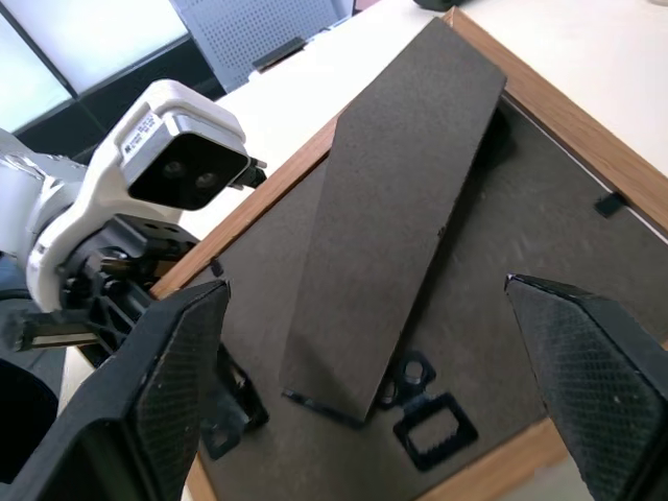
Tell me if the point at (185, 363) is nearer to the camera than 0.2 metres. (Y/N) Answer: Y
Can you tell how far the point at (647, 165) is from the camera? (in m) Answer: around 0.116 metres
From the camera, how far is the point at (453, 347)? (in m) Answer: around 0.121 metres
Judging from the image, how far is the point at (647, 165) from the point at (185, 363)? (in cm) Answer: around 13.2 centimetres
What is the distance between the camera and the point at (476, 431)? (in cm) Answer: around 11.4 centimetres
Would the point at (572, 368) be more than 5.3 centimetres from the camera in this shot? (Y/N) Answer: Y
